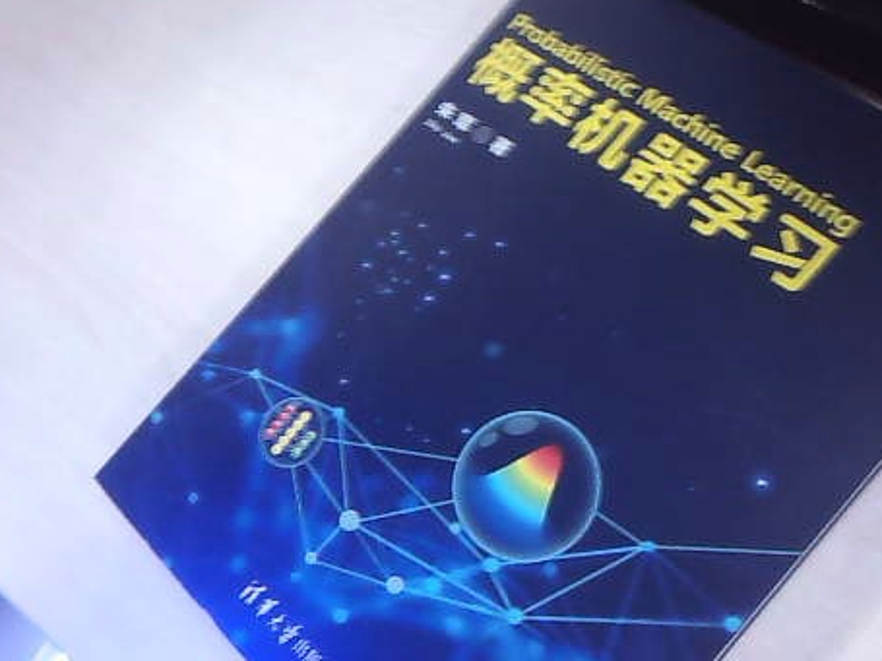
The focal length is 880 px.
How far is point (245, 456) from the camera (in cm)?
30.6
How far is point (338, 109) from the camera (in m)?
0.350
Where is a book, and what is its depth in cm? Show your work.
Pixel: (518, 440)
Edges: (350, 189), (792, 567)
Size in pixels = sqrt((792 - 350)**2 + (567 - 189)**2) = 582 px
Real size ~ 19.6 cm
Distance from the camera = focal length * real size / size in pixels = 880 * 19.6 / 582 = 29.6 cm
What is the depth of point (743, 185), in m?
0.284
